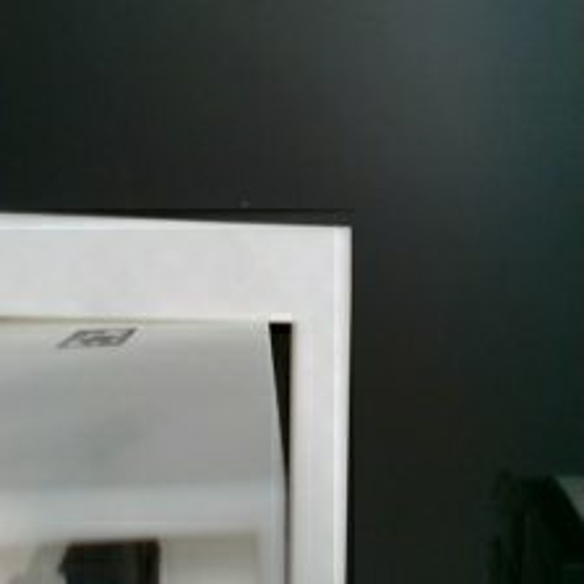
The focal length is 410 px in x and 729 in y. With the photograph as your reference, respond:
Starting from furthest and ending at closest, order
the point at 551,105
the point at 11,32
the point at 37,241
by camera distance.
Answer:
the point at 551,105
the point at 11,32
the point at 37,241

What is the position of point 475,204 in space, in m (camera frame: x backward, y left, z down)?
(-0.186, -0.081, -0.021)

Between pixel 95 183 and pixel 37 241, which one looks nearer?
pixel 37 241

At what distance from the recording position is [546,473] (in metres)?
0.196

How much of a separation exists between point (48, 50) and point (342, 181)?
0.408ft

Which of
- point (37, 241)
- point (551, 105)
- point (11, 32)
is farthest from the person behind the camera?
point (551, 105)

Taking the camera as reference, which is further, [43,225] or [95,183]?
[95,183]

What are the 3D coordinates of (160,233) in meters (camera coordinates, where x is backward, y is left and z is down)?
(-0.145, 0.048, -0.011)

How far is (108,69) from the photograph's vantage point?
169 millimetres

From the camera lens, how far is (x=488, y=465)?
0.635 ft

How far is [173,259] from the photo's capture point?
146 millimetres

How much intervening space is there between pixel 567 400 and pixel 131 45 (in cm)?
21.5

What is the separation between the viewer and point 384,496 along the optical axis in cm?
19.0

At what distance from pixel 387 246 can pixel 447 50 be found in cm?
5.4

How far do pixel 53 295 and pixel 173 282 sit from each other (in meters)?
0.041

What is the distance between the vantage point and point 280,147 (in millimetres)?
177

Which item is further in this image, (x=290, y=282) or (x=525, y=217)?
(x=525, y=217)

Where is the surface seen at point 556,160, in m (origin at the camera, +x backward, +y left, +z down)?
(-0.188, -0.119, -0.033)

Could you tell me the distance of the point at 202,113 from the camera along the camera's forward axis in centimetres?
17.3

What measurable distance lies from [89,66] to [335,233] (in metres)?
0.107

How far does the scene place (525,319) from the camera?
191 mm

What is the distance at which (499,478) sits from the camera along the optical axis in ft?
0.637

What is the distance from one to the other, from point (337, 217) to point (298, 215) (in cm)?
1.7
